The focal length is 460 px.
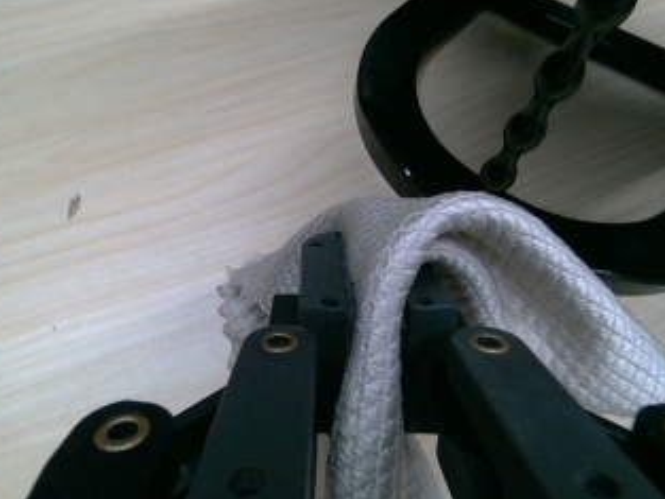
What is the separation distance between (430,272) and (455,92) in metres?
0.26

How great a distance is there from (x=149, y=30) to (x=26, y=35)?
0.281ft

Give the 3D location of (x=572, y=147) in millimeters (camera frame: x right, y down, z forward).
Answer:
(155, -66, 302)

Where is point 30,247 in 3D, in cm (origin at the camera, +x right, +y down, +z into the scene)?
(-15.9, -0.1, 23.6)

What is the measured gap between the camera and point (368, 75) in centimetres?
30.1

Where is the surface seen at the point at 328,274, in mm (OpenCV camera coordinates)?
(-1, 5, 93)

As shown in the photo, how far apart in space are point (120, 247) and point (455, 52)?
0.27 metres

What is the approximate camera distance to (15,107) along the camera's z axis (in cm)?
28.3

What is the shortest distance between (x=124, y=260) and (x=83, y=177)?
0.06 m

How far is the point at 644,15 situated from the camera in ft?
1.25

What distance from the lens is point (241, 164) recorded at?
0.27 meters

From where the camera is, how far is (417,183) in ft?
0.85

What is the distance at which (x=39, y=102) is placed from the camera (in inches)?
11.28

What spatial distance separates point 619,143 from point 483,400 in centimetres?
30.9

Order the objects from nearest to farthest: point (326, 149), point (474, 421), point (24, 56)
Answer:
1. point (474, 421)
2. point (326, 149)
3. point (24, 56)

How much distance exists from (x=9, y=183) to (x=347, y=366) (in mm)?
260

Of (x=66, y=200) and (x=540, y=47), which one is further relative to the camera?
(x=540, y=47)

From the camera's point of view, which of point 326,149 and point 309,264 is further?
point 326,149

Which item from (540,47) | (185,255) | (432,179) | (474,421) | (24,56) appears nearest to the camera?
(474,421)

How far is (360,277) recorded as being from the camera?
0.09 metres

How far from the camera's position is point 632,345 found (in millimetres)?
95

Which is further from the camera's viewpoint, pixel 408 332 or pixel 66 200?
pixel 66 200

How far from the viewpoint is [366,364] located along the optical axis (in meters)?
0.08
